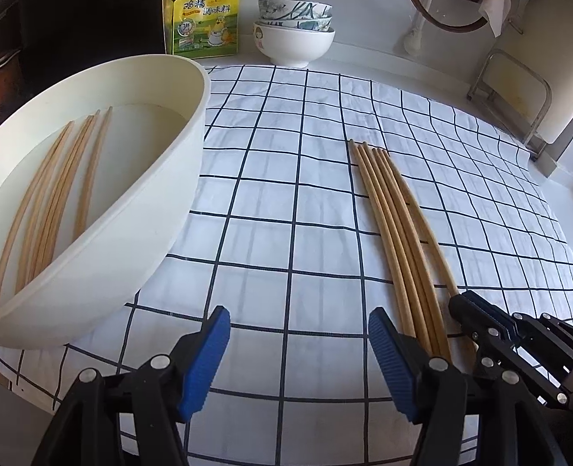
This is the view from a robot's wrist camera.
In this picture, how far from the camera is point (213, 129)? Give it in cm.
24.9 centimeters.
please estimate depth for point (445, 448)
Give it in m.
0.036 meters.
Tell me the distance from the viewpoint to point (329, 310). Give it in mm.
150 millimeters.
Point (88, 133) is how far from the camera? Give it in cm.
19.7 centimeters.
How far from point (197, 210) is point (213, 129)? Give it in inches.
4.3 inches.
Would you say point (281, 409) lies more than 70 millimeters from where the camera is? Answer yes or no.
Yes.
